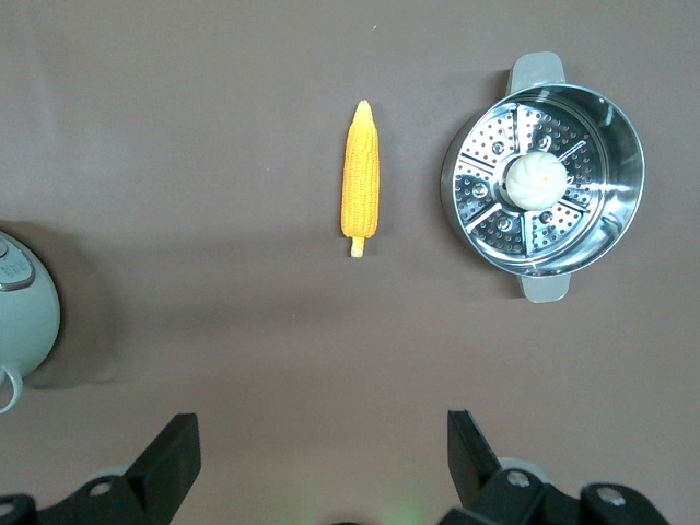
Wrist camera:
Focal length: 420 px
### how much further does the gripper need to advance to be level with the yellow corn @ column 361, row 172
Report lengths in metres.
0.406 m.

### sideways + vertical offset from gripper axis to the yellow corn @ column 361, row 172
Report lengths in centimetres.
Right 2.6 cm, up 13.4 cm.

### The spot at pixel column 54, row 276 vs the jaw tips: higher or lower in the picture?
Higher.

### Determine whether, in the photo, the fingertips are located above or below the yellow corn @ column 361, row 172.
Below.

